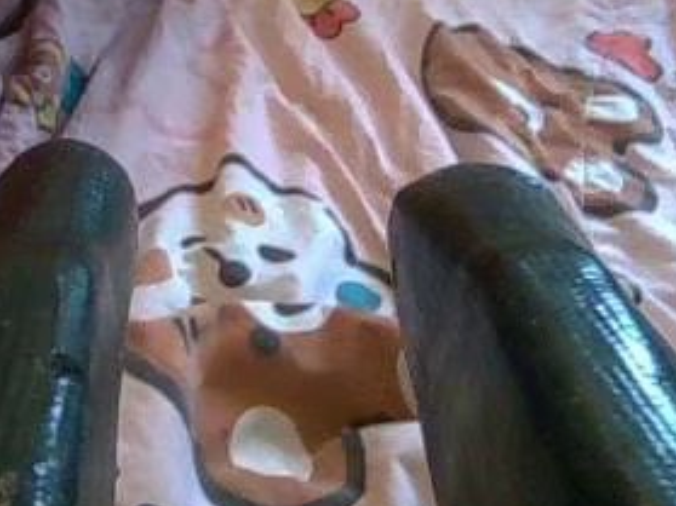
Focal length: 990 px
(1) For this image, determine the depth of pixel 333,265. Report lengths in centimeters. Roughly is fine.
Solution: 57 centimeters
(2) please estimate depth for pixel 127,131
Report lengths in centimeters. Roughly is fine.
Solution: 61 centimeters
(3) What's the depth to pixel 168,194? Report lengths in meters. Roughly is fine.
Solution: 0.59 meters
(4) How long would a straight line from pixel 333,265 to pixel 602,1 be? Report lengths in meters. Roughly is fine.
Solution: 0.48 meters
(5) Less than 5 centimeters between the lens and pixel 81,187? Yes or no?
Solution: No
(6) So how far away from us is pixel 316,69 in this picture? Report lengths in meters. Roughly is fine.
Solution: 0.72 meters
